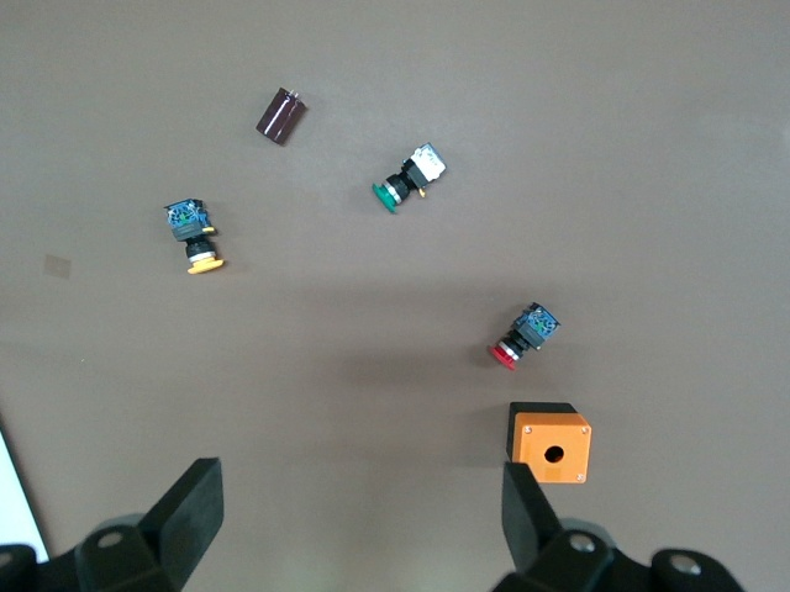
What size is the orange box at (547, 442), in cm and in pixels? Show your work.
Real size ≈ 9.0 cm
Endpoints: (507, 442), (589, 444)
Size in the image = sqrt((589 - 507)^2 + (444 - 442)^2) = 82 px
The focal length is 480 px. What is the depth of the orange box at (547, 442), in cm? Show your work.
Distance = focal length * real size / size in the image = 480 * 9.0 / 82 = 52.7 cm
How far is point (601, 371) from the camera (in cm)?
57.7
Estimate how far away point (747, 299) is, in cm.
55.7
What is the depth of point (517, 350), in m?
0.548
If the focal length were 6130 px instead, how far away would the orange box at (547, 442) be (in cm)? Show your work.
Distance = focal length * real size / size in the image = 6130 * 9.0 / 82 = 672.8 cm
